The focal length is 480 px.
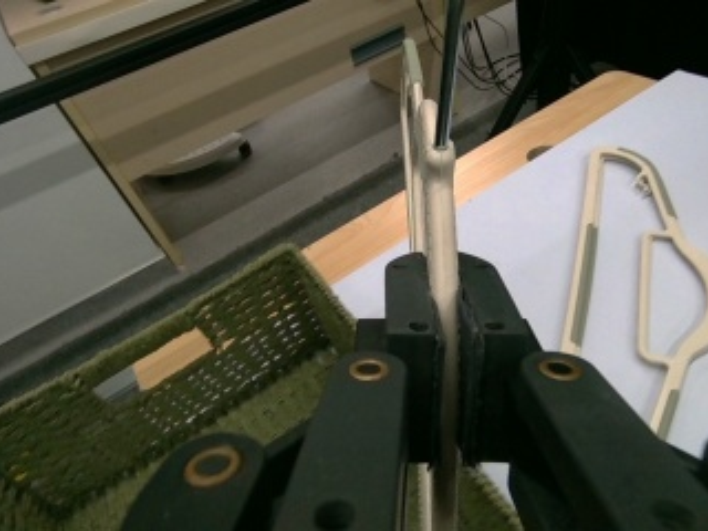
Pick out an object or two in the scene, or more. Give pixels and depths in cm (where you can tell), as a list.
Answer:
- cream clothes hanger (434, 209)
- green woven basket (251, 321): 39.2 cm

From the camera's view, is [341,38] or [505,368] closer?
[505,368]

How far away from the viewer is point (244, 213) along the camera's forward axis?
5.560 ft

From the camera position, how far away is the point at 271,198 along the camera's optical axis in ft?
5.677

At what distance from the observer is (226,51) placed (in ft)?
4.389

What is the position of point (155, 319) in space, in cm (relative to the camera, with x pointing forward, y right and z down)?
(141.9, -56.6, 15.6)

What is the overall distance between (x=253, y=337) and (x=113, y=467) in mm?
149

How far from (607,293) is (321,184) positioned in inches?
54.09

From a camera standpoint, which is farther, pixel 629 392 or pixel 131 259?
pixel 131 259

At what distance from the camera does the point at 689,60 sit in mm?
1060

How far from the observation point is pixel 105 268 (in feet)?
4.732

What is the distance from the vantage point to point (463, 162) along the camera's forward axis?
63.7cm

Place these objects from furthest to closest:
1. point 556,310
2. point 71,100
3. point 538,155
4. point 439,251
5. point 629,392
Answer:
point 71,100 → point 538,155 → point 556,310 → point 629,392 → point 439,251

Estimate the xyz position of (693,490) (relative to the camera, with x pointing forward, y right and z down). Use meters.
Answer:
(0.048, 0.036, 0.024)

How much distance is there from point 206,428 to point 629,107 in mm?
628

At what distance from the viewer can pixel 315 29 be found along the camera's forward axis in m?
1.425

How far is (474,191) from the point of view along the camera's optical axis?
1.934ft

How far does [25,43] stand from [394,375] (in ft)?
4.401
